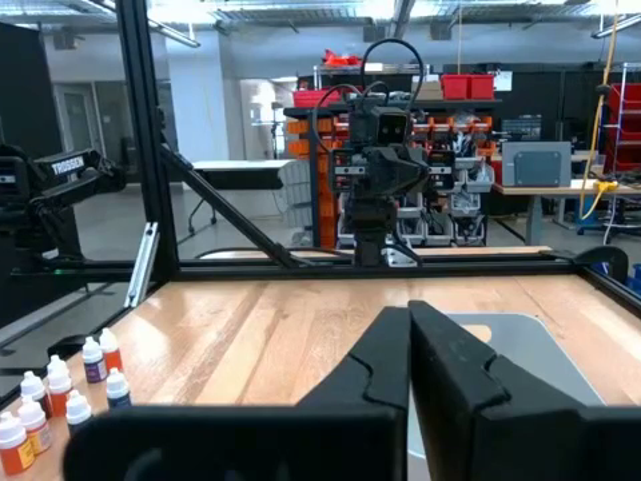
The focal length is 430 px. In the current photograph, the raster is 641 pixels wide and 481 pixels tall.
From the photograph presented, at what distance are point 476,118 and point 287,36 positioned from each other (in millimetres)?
3426

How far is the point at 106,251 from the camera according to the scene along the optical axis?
3462 millimetres

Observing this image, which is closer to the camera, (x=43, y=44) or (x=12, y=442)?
(x=12, y=442)

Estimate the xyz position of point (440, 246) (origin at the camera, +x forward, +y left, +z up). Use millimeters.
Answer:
(2280, -647, -33)

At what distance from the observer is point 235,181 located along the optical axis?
4.891 metres

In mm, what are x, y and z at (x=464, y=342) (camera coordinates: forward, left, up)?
(77, -27, -19)

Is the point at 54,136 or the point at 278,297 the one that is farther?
the point at 54,136

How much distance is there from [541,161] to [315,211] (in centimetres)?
133.3

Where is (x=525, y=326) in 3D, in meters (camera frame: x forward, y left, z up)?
(0.380, -0.189, -0.080)

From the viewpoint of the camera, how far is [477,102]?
209.8 cm

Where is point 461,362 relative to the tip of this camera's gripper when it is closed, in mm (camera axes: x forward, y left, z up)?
(-38, -1, -1)

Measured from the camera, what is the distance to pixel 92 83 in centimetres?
490.1

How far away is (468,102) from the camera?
210.2 centimetres

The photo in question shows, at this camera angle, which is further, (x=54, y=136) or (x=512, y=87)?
(x=512, y=87)

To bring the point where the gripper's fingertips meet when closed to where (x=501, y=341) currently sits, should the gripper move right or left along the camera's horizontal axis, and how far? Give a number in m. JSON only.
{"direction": "right", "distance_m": 0.150}

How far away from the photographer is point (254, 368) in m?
0.490

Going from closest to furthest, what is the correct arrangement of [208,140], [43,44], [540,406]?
[540,406] < [43,44] < [208,140]

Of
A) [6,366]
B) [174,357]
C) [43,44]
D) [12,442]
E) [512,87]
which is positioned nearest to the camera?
[12,442]

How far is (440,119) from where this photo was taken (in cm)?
218.8

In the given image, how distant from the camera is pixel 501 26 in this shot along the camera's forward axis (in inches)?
173.78

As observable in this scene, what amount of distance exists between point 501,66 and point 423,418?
16.595ft

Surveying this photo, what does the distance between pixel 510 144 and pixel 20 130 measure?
2814mm

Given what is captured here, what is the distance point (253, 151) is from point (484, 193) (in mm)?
3528

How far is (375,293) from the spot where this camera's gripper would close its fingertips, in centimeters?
58.6

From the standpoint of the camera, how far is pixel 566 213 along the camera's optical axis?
3.899m

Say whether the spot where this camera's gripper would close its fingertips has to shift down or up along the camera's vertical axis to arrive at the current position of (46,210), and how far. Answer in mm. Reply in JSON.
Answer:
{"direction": "up", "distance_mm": 71}

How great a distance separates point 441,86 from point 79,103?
428.2 centimetres
